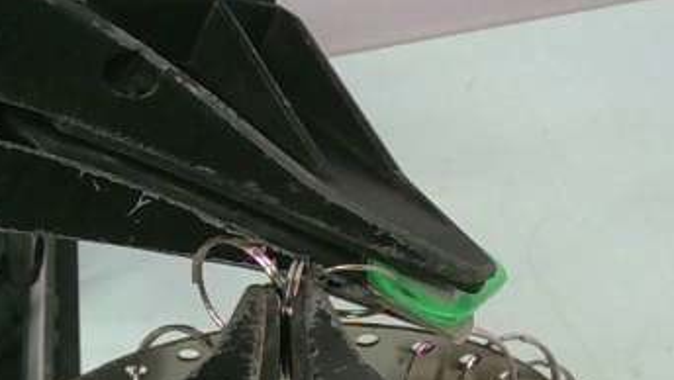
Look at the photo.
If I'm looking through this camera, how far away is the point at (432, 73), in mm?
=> 724 mm from the camera.
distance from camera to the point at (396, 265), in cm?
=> Around 16.5 cm.
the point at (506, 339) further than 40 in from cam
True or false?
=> False.
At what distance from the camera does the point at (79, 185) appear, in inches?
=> I'd estimate 5.8 in.
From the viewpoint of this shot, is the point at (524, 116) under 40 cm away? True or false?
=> False.
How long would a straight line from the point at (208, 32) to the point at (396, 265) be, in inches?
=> roughly 2.5 in
